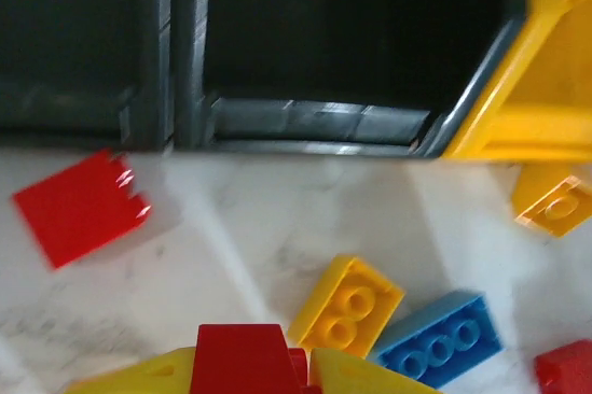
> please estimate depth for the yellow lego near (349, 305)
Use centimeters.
19.3 cm
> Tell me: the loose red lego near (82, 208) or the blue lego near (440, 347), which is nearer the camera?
the loose red lego
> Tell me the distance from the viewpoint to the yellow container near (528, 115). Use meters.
0.181 m
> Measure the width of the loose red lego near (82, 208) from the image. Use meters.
0.042 m
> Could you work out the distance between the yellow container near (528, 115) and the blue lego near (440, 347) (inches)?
4.4 in
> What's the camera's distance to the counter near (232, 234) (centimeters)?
20.1 cm
